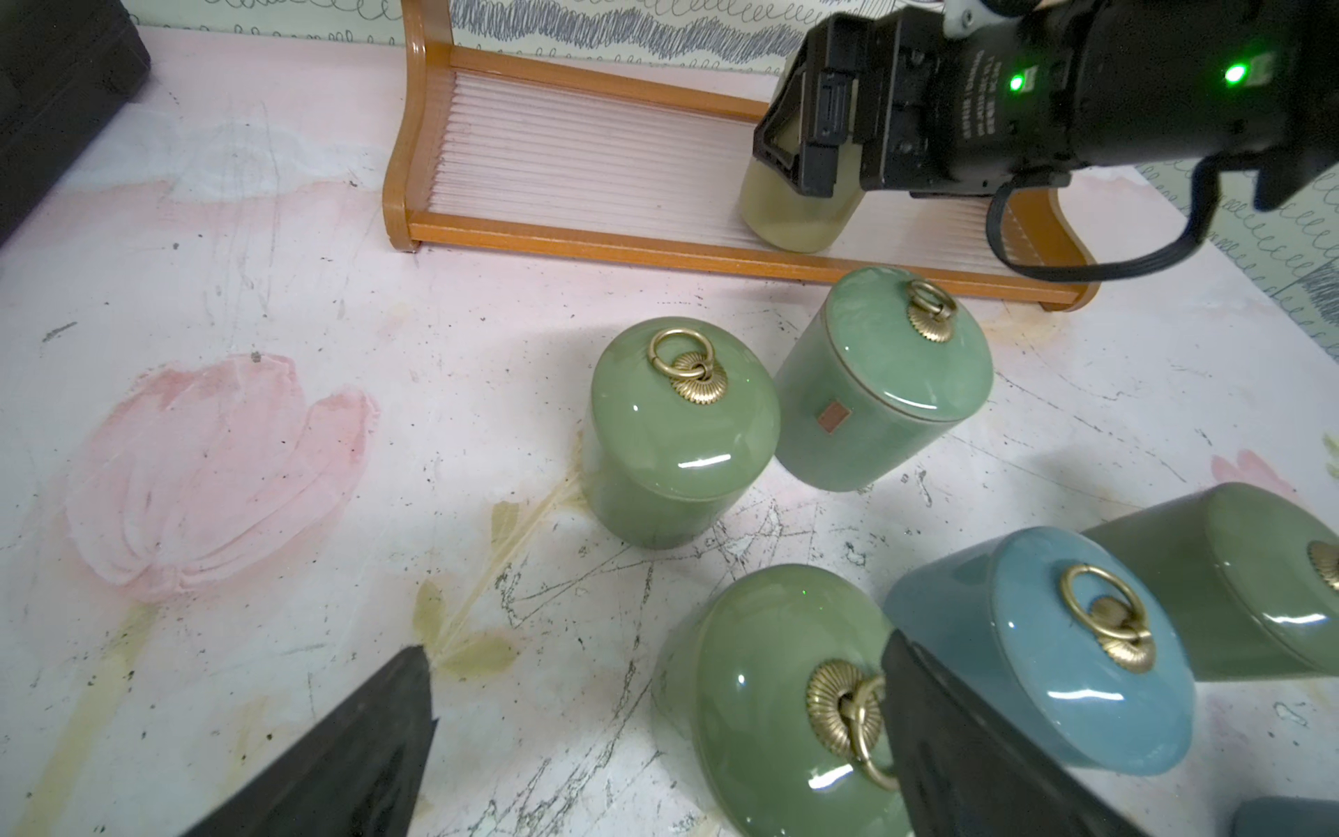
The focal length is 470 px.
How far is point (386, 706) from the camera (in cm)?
8.0
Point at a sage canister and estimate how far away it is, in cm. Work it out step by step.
Location: (685, 413)
Edges: (588, 419), (773, 450)
Apparent size = √((773 − 588)² + (450 − 419)²) = 188 px
Real size ≈ 6.9 cm
Depth = focal length × real size / apparent size = 470 × 6.9 / 188 = 17.2 cm
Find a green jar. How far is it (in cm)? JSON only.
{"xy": [741, 690], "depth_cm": 13.0}
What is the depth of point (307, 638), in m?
0.18
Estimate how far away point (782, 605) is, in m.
0.14
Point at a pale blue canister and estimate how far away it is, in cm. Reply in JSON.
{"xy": [1029, 612], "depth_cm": 15.9}
